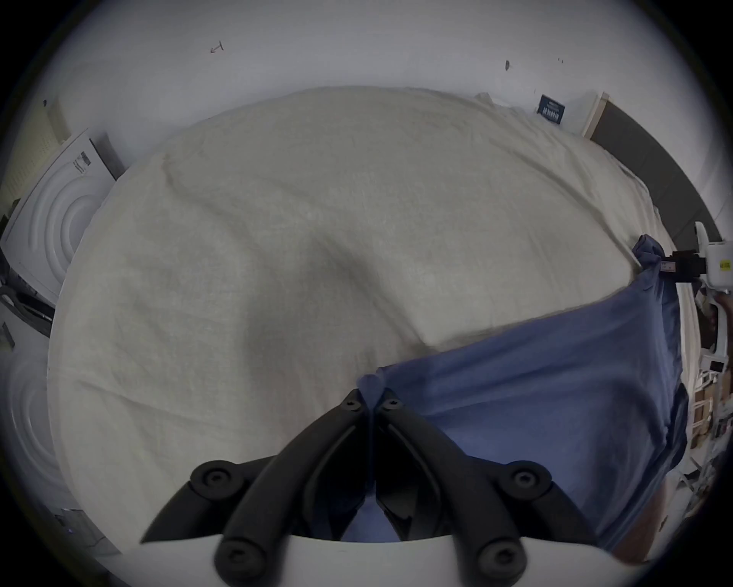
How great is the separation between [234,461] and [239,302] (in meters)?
0.114

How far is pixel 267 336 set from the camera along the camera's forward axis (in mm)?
134

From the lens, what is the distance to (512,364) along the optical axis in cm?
12.8

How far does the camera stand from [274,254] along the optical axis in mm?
160

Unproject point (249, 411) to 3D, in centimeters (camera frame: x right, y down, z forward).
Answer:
(-7.5, 7.5, 11.3)

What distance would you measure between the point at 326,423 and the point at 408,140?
0.314 m

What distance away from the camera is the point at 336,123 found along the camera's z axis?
27.3cm

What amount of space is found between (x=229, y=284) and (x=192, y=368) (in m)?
0.072

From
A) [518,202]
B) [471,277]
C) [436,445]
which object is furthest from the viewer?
[518,202]

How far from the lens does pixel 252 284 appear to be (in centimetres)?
14.9

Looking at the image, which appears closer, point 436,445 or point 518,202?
point 436,445

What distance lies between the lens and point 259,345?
0.131m

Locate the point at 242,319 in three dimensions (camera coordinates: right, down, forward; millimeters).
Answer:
(-88, 18, 138)

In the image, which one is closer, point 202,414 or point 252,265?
point 202,414

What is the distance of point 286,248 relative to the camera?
162mm

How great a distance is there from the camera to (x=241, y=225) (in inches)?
6.87

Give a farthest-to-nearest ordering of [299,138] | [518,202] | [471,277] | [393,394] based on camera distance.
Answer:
[299,138] > [518,202] > [471,277] > [393,394]

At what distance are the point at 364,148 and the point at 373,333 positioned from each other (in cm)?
22.6

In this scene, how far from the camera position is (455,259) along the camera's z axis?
0.159 metres

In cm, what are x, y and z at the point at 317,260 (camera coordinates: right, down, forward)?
(-3.7, -2.5, 15.7)

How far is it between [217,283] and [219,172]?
18.9 cm

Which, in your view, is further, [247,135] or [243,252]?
[247,135]

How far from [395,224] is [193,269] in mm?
184
